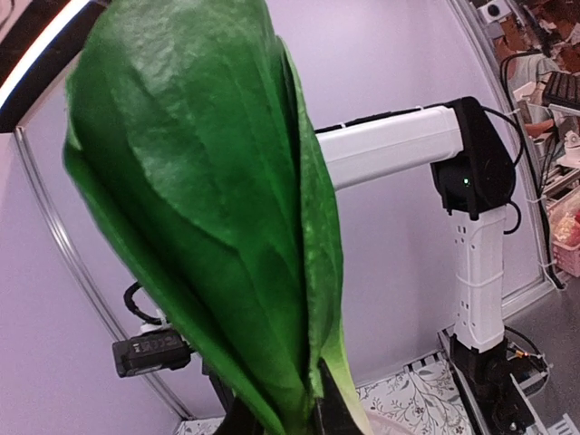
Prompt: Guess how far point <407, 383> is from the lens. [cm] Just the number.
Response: 51.3

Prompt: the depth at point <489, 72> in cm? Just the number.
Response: 44.4

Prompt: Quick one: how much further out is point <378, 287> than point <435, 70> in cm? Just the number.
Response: 10.7

